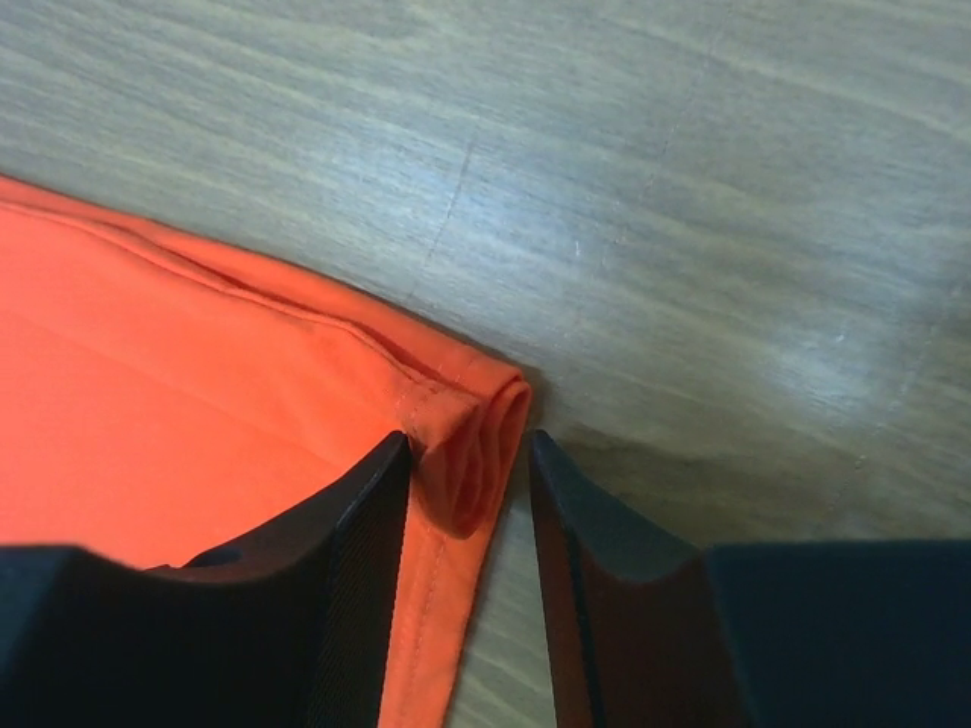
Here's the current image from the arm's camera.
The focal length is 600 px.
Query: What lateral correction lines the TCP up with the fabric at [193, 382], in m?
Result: Left: 0.092 m.
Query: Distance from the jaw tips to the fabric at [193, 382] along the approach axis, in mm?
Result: 42 mm.
